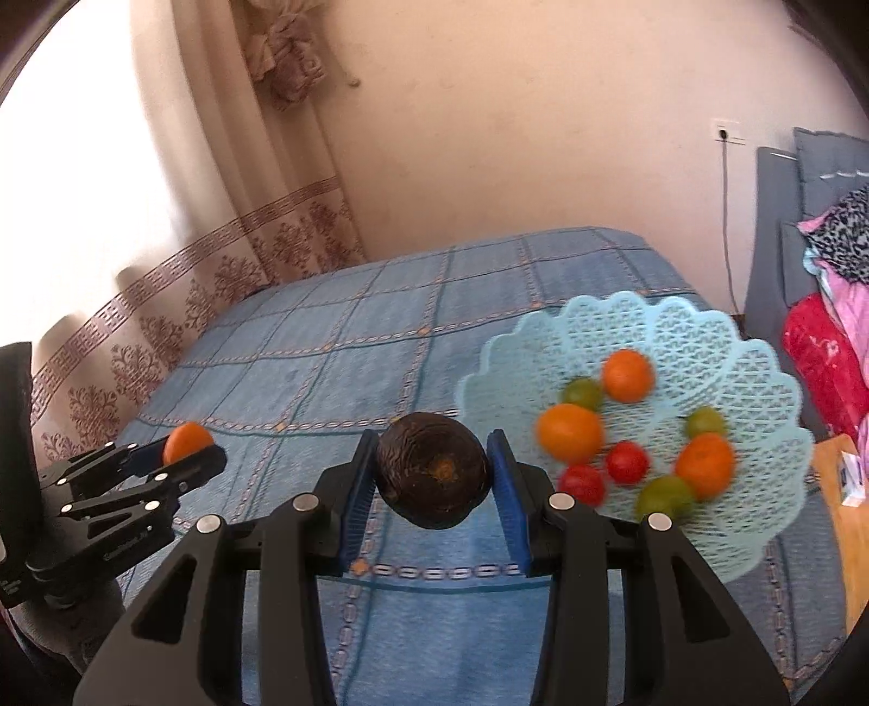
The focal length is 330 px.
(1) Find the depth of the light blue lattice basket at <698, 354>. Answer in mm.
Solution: roughly 186 millimeters
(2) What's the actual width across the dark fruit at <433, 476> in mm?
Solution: roughly 39 millimeters
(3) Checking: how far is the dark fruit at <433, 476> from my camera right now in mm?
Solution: roughly 101 millimeters
